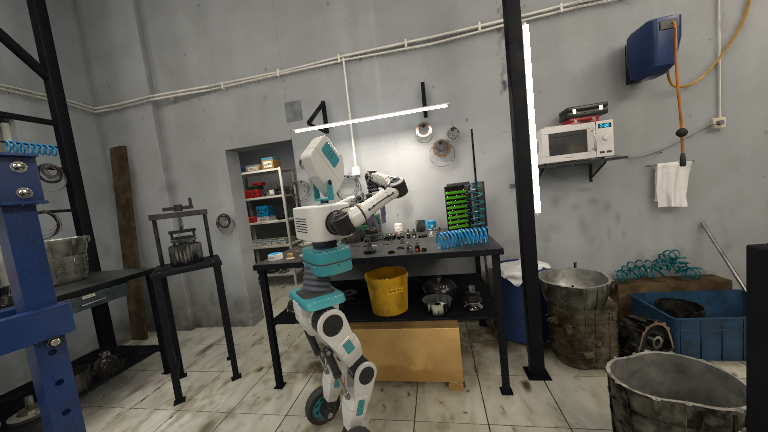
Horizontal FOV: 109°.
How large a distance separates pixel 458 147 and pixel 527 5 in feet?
4.034

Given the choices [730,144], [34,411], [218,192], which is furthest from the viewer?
[218,192]

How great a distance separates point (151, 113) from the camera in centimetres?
291.1

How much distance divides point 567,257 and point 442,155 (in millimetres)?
1396

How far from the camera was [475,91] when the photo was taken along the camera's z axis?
94.03 inches

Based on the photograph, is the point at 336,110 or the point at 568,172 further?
the point at 336,110

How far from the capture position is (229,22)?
2.723 metres

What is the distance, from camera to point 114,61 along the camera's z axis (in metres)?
2.925

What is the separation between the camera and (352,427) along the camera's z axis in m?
1.327

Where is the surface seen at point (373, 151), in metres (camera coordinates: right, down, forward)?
(-0.099, -0.606, 2.603)

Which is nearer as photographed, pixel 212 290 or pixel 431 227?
pixel 431 227

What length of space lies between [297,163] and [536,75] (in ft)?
7.428

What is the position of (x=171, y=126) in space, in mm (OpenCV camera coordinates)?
(-2276, -958, 2965)

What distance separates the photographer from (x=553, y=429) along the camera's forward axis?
1420 millimetres

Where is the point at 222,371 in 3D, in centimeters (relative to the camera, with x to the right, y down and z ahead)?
(-132.2, 127.3, 226.6)

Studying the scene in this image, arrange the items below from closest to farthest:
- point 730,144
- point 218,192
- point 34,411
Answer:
1. point 34,411
2. point 730,144
3. point 218,192

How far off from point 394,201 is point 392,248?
2.595 ft

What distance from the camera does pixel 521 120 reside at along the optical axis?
165.0 centimetres

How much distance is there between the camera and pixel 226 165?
2.896m

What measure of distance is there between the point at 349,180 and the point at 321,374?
5.414 ft

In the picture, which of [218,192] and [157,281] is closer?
[157,281]

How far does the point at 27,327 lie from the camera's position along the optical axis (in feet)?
2.880

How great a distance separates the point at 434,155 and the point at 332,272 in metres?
1.615
